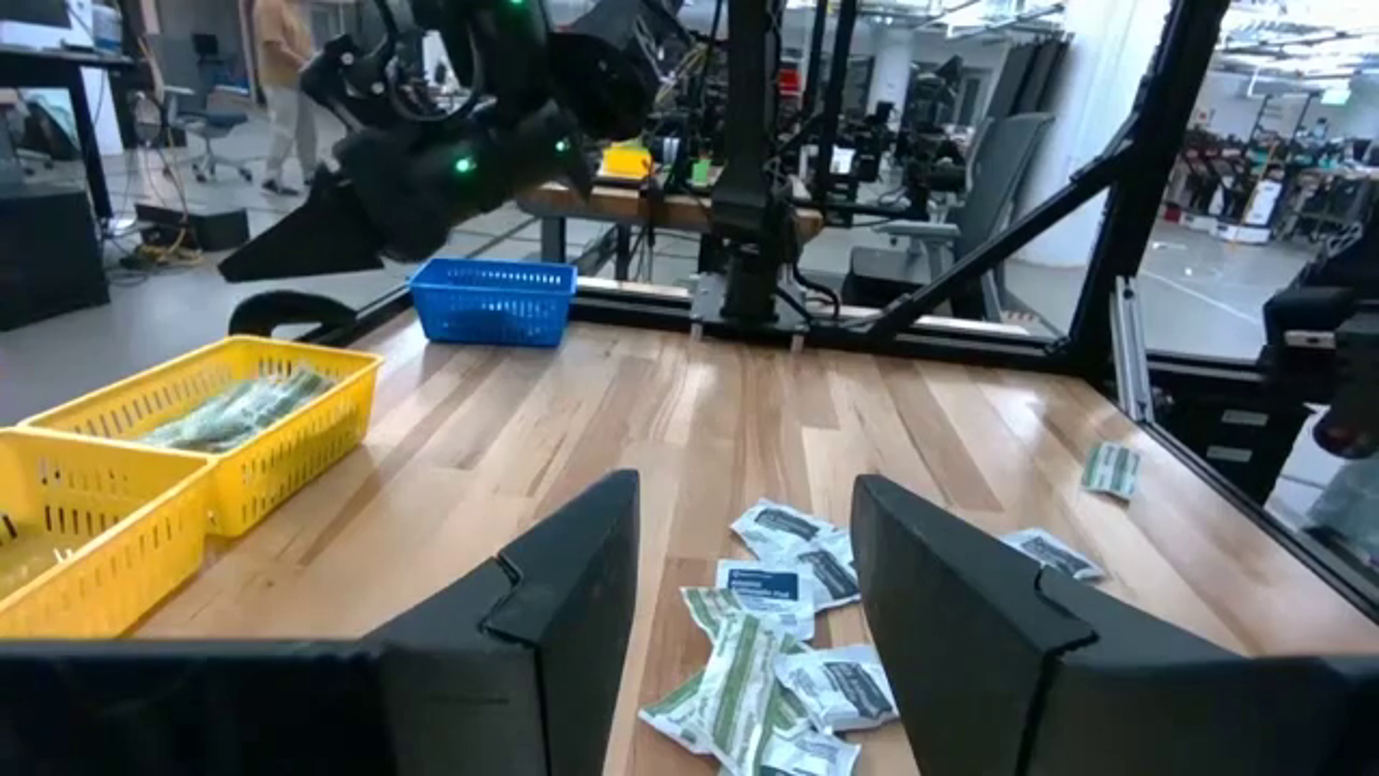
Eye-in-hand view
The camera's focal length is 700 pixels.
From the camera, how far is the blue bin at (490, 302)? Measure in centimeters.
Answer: about 65.8 centimeters
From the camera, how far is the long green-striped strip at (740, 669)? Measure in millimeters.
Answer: about 312 millimeters
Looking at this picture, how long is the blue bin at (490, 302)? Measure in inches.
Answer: about 5.5 inches
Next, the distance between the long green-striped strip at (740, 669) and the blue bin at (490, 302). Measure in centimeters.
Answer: about 45.7 centimeters
